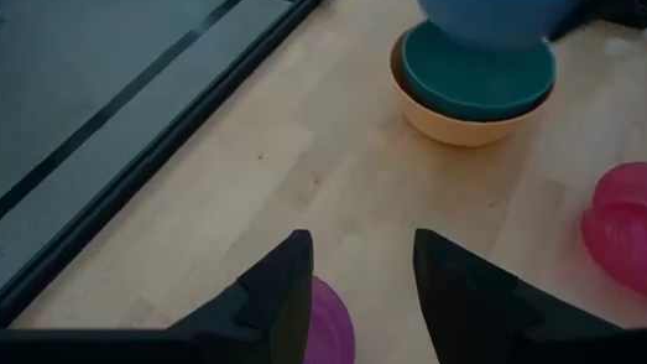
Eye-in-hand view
What distance separates the teal bowl at pixel [475, 71] from the camera (cm)? Round it. Number only.
41
For the teal bowl at pixel [475, 71], give the up-or-down offset from the gripper's boresight in the wrist image. In cm, please. Round it.
up 2
How far back from the lens is the orange bowl at pixel [457, 127] (cm)? Round it. Number only.
39
Is the tool tip left of the orange bowl at pixel [457, 127]? Return a boolean.
true
